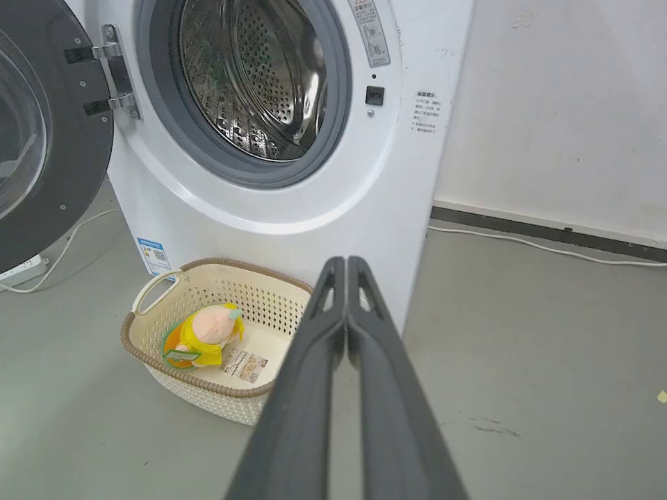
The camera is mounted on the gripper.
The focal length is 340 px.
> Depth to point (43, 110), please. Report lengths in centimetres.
45.1 centimetres
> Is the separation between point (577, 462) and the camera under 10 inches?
no
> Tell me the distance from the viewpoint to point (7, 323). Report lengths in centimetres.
74.1 centimetres
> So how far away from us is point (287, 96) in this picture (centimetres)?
81.5 centimetres
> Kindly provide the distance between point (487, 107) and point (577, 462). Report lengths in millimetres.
775 millimetres
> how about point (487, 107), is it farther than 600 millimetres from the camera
yes
